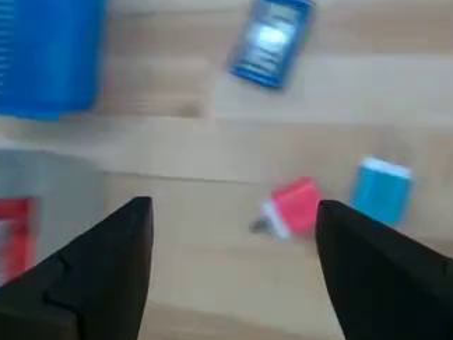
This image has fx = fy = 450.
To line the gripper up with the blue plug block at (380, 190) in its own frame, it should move 97 mm to the right and 63 mm down.
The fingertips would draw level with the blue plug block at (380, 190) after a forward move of 138 mm.
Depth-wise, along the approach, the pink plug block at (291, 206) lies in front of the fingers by 148 mm.
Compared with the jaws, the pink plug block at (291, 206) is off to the right.
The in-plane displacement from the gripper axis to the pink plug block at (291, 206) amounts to 49 mm to the right and 78 mm down.
